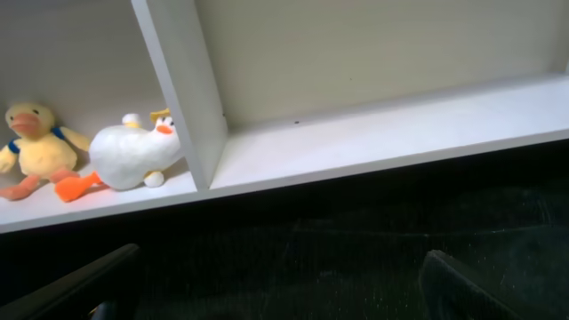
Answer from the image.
(1) To center the white divider located at (182, 89) on the gripper's axis, what sideways and vertical motion is required, in centimetres? Use a full sentence.
Solution: Getting the TCP in line with the white divider located at (182, 89) takes 10.5 cm to the left and 0.0 cm up.
(2) Could you estimate how far the white plush goose located at (133, 156) is from the camera, in centimetres? Use a full sentence.
Solution: As far as I can tell, the white plush goose located at (133, 156) is 31.9 cm from the camera.
(3) Along the tool's pointing axis, how far past the tip is the yellow plush duck located at (36, 147), in centimetres? Use a full sentence.
Solution: Along where the gripper points, the separation between its tips and the yellow plush duck located at (36, 147) is 27.0 cm.
